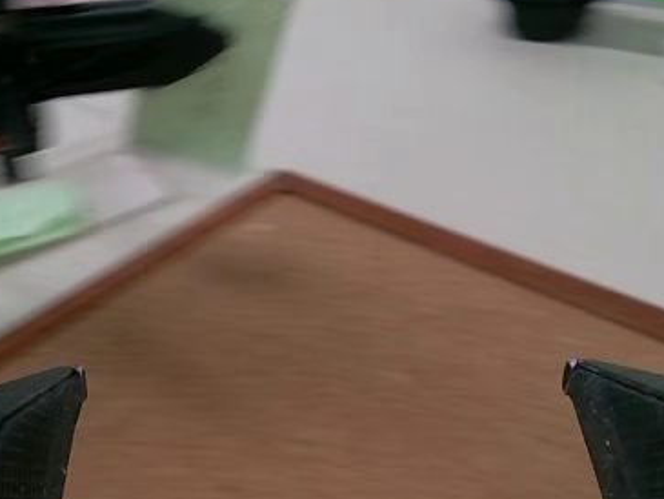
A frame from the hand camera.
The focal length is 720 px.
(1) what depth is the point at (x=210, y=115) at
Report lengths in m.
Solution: 0.297 m
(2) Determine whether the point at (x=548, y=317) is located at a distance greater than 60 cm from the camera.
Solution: No
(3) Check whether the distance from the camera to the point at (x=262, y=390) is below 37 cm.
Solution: Yes
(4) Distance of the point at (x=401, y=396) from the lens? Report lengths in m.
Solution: 0.277 m
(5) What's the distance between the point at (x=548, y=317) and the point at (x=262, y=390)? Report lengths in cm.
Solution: 12.5 cm
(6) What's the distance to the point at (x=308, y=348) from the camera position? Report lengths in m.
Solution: 0.302 m
